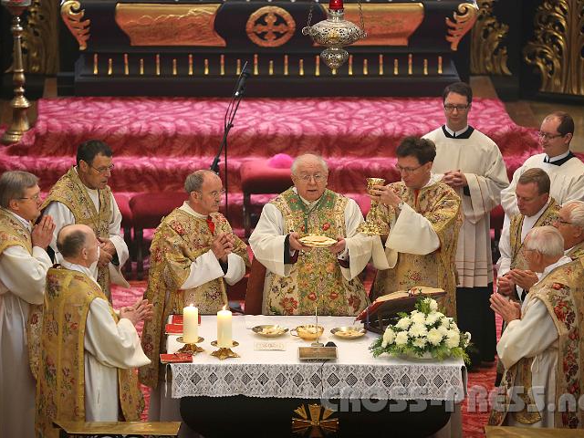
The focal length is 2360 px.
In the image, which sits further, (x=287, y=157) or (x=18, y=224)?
(x=287, y=157)

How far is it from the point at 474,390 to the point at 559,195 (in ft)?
4.59

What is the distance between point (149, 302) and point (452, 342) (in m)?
2.35

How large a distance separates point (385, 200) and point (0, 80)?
16.9 metres

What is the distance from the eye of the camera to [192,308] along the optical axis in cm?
1245

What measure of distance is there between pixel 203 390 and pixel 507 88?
58.1 feet

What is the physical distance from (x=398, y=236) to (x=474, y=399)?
1639 mm

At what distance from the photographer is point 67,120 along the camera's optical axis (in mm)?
23943

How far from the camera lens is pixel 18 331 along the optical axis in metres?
13.1

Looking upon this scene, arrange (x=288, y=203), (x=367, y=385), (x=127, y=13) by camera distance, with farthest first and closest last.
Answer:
1. (x=127, y=13)
2. (x=288, y=203)
3. (x=367, y=385)

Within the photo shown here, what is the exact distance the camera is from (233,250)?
559 inches

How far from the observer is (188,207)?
13.9m

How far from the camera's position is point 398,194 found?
48.2ft

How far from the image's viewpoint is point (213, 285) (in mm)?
13900

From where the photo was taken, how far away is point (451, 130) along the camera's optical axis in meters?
16.5

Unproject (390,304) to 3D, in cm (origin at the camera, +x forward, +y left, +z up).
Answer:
(1288, -54, -47)

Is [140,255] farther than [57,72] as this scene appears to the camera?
No

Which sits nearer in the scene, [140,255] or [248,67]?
[140,255]

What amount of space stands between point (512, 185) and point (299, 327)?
10.2 feet

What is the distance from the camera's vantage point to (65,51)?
92.1 feet

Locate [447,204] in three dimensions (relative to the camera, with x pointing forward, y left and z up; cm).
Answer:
(1446, -95, 9)

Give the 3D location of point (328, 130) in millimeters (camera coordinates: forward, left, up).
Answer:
(23655, -361, 883)

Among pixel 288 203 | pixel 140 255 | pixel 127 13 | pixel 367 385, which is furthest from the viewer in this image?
pixel 127 13
